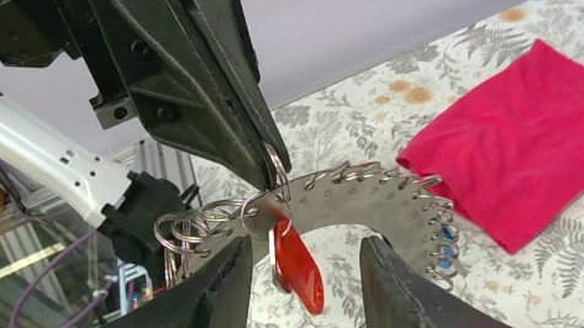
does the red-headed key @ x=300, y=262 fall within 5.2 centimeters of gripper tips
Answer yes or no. Yes
